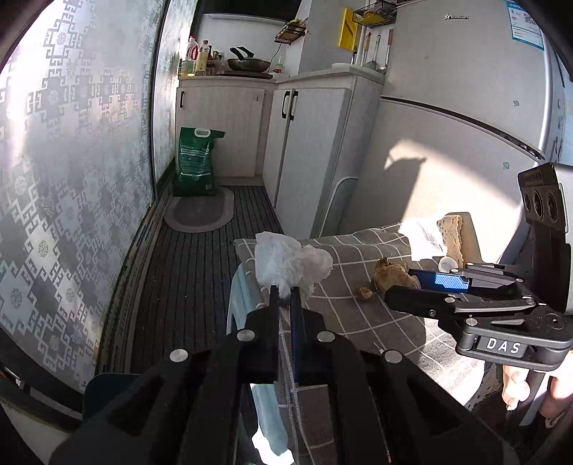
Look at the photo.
Input: Find the true width of the white tissue wad at pixel [283, 264]. (in inches) Tell me briefly.
Output: roughly 1.7 inches
Input: depth from camera for the white tissue wad at pixel [283, 264]
(in inches) Tell me briefly.
Output: Close to 4.9 inches.
Input: Using depth, how far is the white tissue wad at pixel [283, 264] from the green bag at pixel [193, 167]? (in inches) Tell me briefly.
Output: Straight line: 48.9 inches.
Input: distance camera the green bag at pixel [193, 167]
(in inches) Tell me briefly.
Output: Around 45.9 inches.
